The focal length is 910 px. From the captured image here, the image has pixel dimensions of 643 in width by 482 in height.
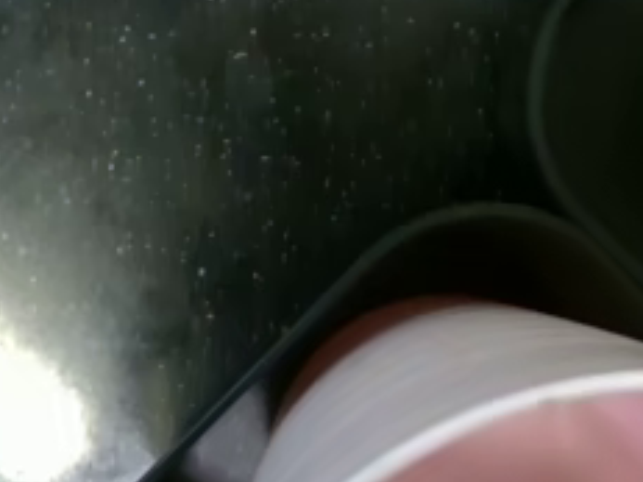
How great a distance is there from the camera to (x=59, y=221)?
0.490ft

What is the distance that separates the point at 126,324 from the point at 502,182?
0.224 ft

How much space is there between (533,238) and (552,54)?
31 millimetres

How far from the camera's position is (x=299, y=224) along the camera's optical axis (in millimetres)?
153

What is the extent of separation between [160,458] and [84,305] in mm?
30

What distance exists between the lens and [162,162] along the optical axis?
0.491ft

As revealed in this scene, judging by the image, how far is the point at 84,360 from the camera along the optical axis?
152 mm

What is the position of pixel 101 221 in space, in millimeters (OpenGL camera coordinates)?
(-37, 3, -150)

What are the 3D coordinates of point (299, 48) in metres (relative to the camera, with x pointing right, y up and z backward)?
(-0.004, 0.031, -0.150)

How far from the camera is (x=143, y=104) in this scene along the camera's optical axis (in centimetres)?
14.8

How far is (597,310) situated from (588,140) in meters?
0.03

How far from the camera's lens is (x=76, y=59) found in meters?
0.15

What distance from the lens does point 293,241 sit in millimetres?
153

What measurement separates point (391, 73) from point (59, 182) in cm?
5.8

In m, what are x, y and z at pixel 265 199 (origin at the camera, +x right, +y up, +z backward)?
(-0.009, 0.007, -0.152)

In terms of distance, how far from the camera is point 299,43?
149 millimetres

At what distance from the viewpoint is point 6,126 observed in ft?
0.48

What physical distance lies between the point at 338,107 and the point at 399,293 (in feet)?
0.11
